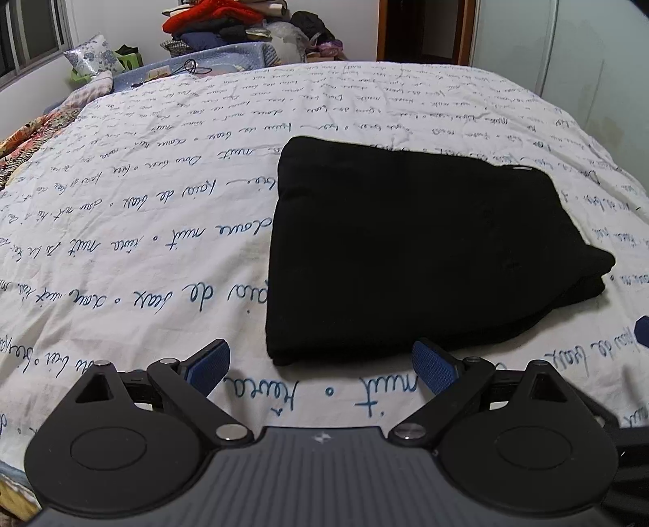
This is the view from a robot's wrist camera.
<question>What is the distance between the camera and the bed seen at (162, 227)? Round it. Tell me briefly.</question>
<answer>Maybe 0.25 m.</answer>
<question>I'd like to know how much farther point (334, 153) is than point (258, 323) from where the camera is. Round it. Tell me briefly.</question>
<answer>Estimated 0.09 m.</answer>
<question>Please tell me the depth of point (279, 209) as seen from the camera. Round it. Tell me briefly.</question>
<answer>Roughly 0.21 m.</answer>
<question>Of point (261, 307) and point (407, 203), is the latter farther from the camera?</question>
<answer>Yes</answer>
